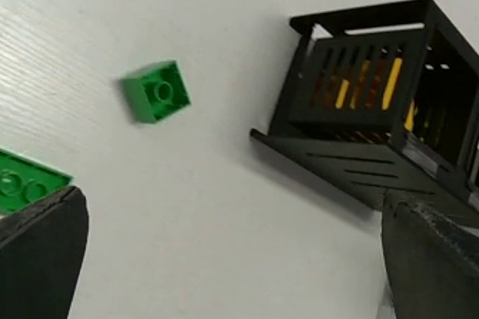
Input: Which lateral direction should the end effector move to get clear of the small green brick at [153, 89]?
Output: Right
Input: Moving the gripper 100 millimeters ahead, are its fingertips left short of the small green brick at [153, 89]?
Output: Yes
